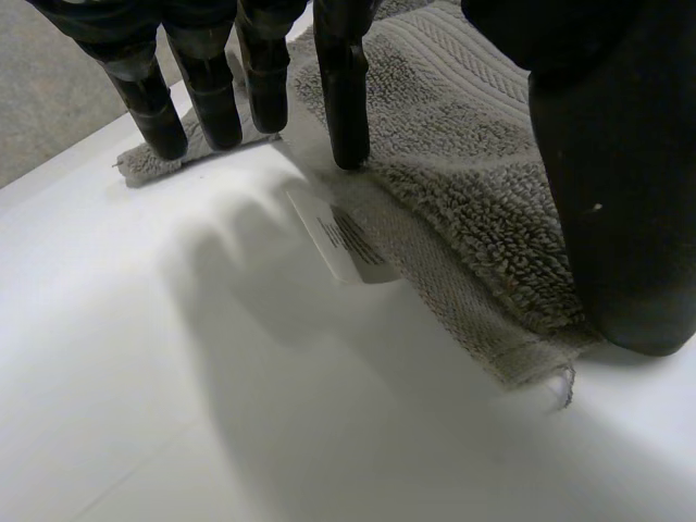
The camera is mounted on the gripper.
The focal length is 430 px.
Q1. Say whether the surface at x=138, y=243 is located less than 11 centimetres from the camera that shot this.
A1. No.

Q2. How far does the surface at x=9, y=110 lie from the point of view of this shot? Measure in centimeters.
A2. 48.5 centimetres.

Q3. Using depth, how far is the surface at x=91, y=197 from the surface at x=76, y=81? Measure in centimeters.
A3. 30.0 centimetres.

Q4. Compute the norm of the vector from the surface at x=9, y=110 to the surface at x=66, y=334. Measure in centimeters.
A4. 46.0 centimetres.

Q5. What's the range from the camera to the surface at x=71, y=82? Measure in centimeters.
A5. 50.5 centimetres.

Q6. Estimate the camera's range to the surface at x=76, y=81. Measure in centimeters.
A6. 50.7 centimetres.

